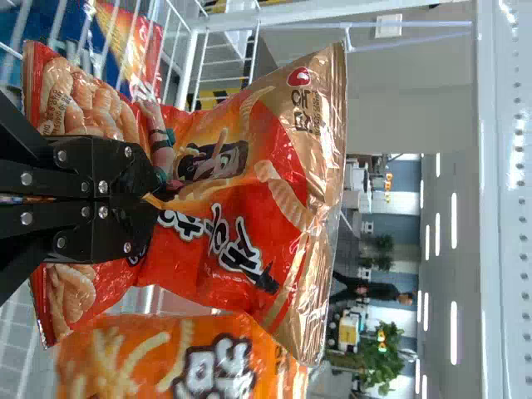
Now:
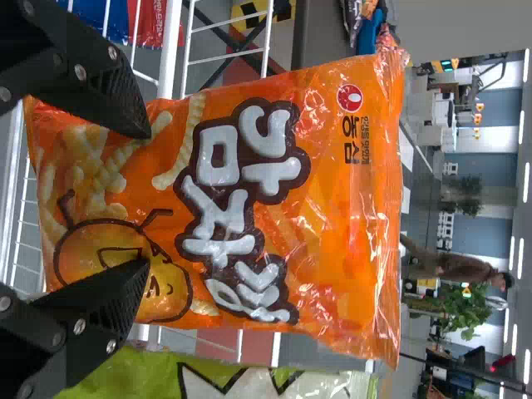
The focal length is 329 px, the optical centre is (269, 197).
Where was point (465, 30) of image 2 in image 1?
[370, 135]
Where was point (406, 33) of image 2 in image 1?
hidden
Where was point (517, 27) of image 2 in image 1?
[406, 139]
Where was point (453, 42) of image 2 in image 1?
[362, 142]
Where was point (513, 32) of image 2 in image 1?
[404, 141]
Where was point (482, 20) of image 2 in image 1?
[382, 130]
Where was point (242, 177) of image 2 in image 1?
[214, 386]
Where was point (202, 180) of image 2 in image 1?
[189, 388]
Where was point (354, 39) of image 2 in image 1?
hidden
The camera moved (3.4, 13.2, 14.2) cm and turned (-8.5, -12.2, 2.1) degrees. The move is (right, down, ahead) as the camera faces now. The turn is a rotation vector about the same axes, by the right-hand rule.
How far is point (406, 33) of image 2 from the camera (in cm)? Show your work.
Same point in image 1: hidden, so can't triangulate
Depth by eye ≈ 158.0 cm
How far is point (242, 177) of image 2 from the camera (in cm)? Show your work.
Same point in image 1: (214, 386)
Lens distortion: small
Corrected for the turn = (214, 386) rotated by (8.5, 12.2, -2.1) degrees = (292, 325)
Disparity in y = 325 - 177 = 148 px
Pixels from centre = 325 - 197 = 128 px
Depth = (focal length × move down - pixels from centre × move ahead) / disparity = (329 × 13.2 - 128 × 14.2) / 148 = (4342.8 - 1817.6) / 148 = 2525.2 / 148 = 17.1 cm
